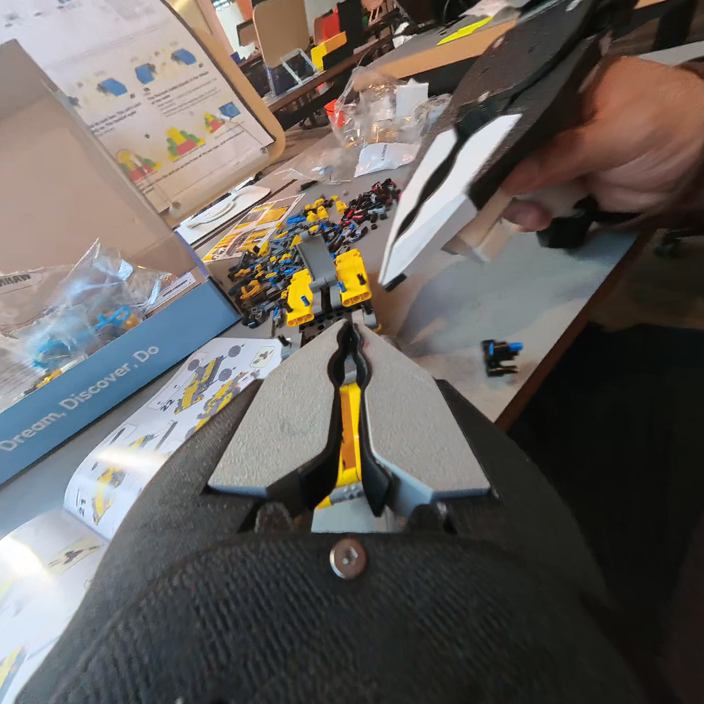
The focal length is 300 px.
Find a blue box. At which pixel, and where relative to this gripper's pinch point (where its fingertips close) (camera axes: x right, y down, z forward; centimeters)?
(114,365), offset (-22.2, 2.8, 12.4)

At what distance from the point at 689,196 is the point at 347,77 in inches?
92.11

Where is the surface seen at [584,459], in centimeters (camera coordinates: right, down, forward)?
(18.6, 8.6, 23.6)

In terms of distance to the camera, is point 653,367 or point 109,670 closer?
point 109,670

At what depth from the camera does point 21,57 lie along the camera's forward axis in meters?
0.357

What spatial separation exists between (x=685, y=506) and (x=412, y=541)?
0.253 metres

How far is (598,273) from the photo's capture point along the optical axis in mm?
203

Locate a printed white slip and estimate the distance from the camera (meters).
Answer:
[381, 156], 0.463 meters

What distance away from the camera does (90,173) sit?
0.416m

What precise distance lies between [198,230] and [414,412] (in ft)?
2.215

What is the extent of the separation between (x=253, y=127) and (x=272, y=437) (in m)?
0.662

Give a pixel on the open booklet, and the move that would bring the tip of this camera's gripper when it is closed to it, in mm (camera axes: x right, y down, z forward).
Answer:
(183,396), offset (-153, 55, 115)

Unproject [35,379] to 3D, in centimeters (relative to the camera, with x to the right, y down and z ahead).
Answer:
(-27.1, 2.3, 25.3)

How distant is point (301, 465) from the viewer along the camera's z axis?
0.069 metres

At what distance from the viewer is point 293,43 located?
1645 millimetres

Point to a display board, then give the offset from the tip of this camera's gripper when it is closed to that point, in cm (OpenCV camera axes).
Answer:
(152,95), offset (-32.4, -40.3, 32.9)

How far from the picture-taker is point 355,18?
3360 mm

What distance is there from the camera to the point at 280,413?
8.3 centimetres

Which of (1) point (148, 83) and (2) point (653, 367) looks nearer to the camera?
(2) point (653, 367)

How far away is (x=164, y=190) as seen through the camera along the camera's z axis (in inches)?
18.98

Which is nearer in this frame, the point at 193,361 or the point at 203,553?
the point at 203,553

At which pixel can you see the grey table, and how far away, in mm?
(476, 304), 224 mm
